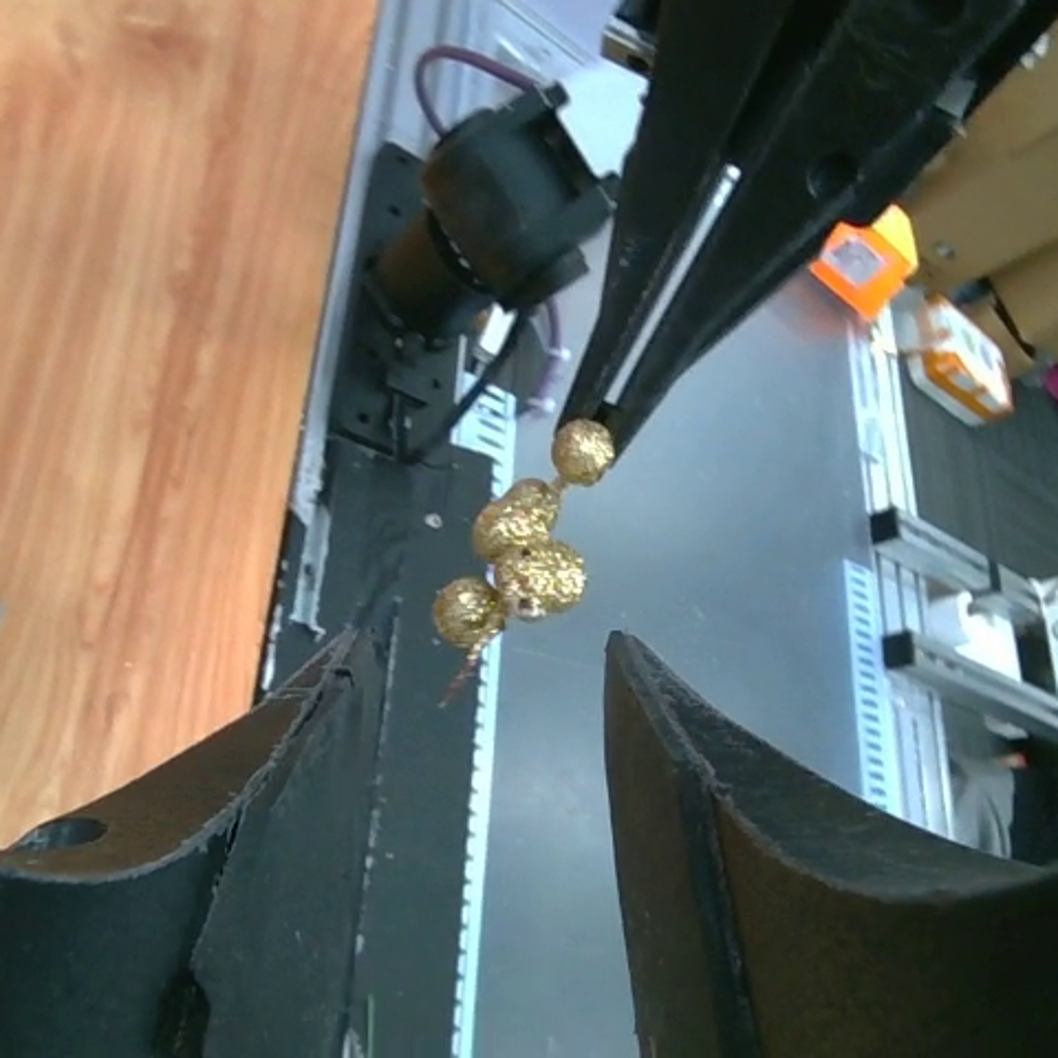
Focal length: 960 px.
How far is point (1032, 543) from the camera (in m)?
3.11
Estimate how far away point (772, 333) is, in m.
0.79
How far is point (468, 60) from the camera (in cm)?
63.0
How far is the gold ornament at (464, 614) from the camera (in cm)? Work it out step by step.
Physical span ≈ 1.4 cm
Opposite edges: (437, 628), (500, 596)
Apparent span = √((500 - 437)² + (628 - 596)²) = 71 px
Depth = focal length · physical span / apparent span = 960 · 1.4 / 71 = 18.9 cm
